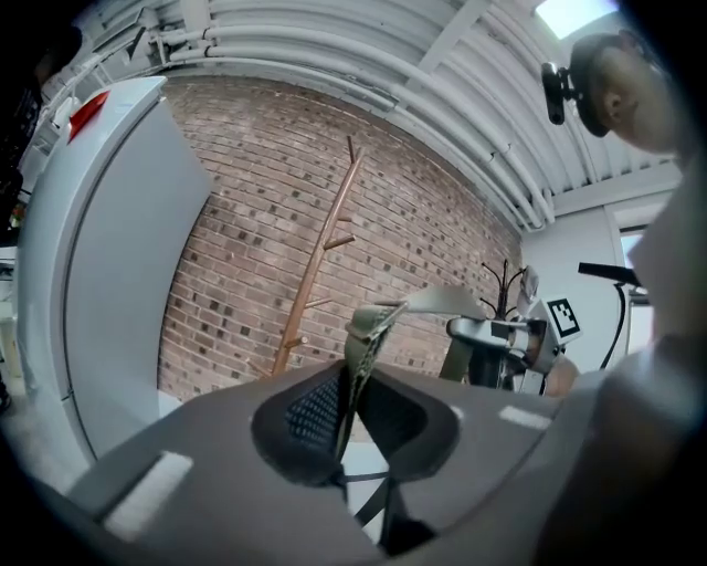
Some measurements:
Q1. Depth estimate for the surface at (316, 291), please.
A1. 0.768 m

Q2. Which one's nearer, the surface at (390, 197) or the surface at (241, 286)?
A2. The surface at (241, 286)

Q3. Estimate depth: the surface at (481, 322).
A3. 0.175 m

